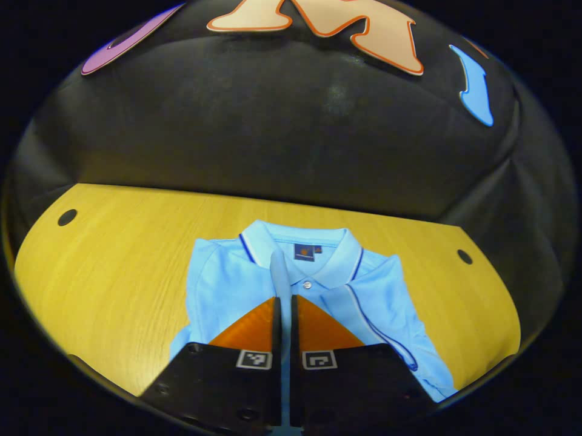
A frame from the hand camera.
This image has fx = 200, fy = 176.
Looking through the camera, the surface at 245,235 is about 22.5 cm away.
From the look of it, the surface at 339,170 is 28.0 cm from the camera.
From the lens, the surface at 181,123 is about 20.7 cm away.
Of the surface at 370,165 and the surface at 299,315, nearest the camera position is the surface at 299,315.
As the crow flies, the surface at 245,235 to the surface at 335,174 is 16.9 cm.
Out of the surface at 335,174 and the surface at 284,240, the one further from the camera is the surface at 335,174.
